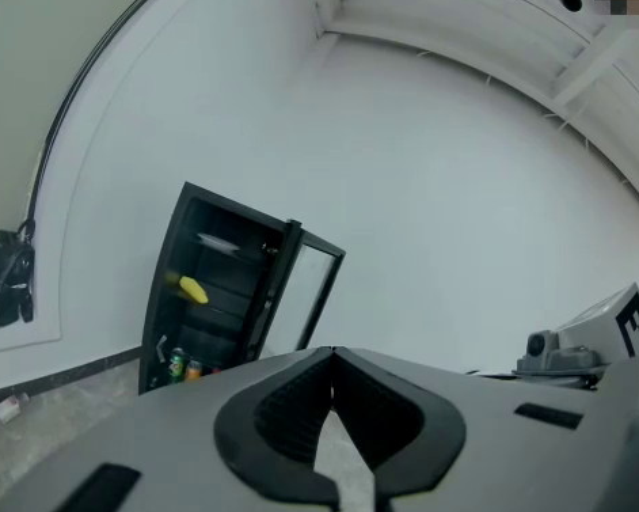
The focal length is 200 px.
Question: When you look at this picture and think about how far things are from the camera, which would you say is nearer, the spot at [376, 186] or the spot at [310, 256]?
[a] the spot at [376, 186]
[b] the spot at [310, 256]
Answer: [b]

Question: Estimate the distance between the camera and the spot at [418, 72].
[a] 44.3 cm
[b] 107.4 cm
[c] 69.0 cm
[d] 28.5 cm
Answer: [b]

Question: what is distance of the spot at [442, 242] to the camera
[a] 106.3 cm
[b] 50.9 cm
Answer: [a]

